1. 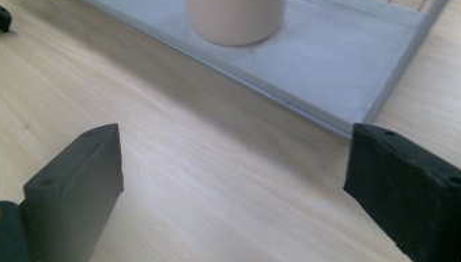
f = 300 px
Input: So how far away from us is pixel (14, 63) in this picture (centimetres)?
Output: 26.1 centimetres.
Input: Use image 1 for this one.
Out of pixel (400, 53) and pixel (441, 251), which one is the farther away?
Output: Pixel (400, 53).
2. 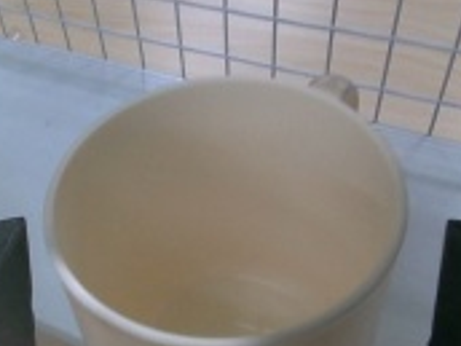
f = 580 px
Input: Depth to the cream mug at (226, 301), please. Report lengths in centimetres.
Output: 19.8 centimetres.
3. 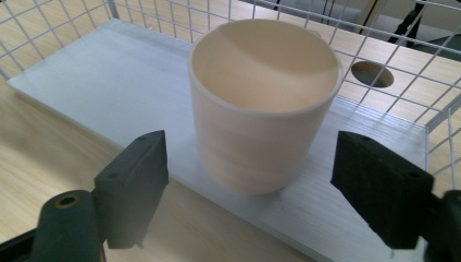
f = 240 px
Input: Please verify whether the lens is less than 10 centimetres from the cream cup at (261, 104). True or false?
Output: False.
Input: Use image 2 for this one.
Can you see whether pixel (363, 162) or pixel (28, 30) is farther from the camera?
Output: Pixel (28, 30).
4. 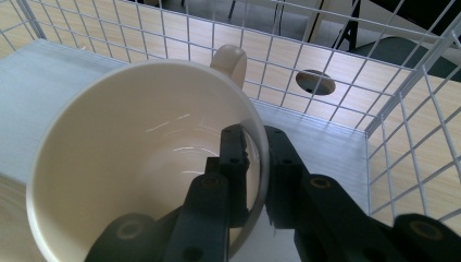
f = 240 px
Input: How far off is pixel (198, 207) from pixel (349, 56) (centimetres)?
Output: 35.5 centimetres.
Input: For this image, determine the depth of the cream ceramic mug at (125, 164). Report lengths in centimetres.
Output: 16.3 centimetres.
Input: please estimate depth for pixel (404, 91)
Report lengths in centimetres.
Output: 18.3 centimetres.
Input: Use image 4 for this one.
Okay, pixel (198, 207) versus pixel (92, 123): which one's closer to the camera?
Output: Pixel (198, 207).
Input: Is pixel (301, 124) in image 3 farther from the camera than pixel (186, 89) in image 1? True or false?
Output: False.
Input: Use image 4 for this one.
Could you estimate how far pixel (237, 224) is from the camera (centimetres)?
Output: 8.0 centimetres.
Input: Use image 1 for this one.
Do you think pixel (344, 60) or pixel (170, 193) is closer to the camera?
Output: Pixel (170, 193).
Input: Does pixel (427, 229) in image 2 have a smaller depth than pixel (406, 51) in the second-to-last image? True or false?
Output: True.
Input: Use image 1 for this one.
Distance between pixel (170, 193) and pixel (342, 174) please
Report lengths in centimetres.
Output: 11.0 centimetres.
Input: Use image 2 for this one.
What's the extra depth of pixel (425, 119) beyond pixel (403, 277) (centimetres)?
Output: 7.9 centimetres.
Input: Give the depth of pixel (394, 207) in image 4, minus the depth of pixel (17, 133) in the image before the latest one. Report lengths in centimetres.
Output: -6.9 centimetres.
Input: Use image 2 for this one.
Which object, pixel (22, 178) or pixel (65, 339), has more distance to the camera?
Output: Pixel (22, 178).
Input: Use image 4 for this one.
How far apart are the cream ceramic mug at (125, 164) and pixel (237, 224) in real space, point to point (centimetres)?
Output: 11.2 centimetres.
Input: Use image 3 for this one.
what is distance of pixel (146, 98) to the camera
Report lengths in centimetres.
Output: 23.4 centimetres.
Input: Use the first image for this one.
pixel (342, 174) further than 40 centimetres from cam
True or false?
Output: False.
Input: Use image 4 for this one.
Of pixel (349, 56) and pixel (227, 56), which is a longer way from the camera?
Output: Pixel (349, 56).
